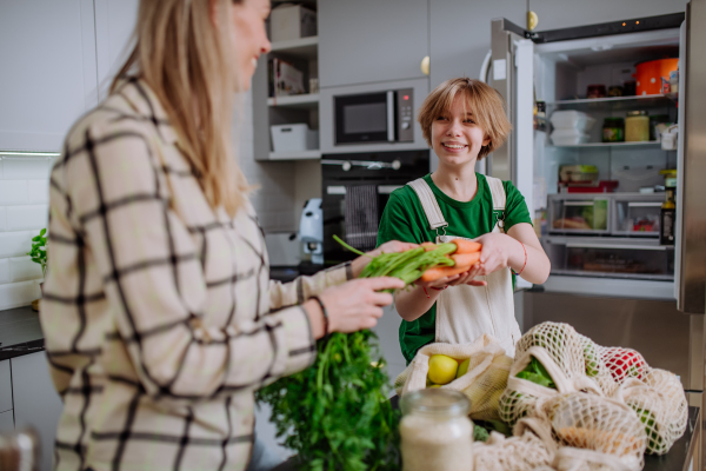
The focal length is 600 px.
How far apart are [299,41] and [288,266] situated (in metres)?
1.33

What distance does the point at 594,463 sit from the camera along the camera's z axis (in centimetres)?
91

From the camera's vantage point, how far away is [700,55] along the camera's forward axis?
2.14 metres

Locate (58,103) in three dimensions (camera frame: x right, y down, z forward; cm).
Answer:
(-109, -49, 224)

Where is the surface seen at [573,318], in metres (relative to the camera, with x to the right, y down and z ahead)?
(0.99, 0.37, 2.70)

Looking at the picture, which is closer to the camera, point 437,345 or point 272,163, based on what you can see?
point 437,345

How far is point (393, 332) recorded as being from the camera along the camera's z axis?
322cm

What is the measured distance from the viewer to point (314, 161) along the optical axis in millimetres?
4113

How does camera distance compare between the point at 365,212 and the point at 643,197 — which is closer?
the point at 643,197

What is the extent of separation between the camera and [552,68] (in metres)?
2.84

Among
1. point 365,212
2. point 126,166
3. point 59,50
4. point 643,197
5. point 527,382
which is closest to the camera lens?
point 126,166

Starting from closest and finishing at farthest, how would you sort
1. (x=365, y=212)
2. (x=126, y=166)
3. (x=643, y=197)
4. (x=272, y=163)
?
(x=126, y=166) → (x=643, y=197) → (x=365, y=212) → (x=272, y=163)

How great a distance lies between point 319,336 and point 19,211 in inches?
86.1

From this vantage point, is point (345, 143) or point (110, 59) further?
point (345, 143)

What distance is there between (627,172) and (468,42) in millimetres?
1001

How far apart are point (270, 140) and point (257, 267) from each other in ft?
9.95

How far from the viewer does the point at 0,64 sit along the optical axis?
6.80ft

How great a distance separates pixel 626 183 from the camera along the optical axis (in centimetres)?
295

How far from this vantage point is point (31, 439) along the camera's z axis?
0.52 metres

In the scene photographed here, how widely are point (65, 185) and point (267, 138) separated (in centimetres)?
312

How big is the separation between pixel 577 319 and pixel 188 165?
2331 mm

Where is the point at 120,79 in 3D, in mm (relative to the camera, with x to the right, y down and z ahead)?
(-311, -208, 809)

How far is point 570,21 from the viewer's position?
8.61 feet
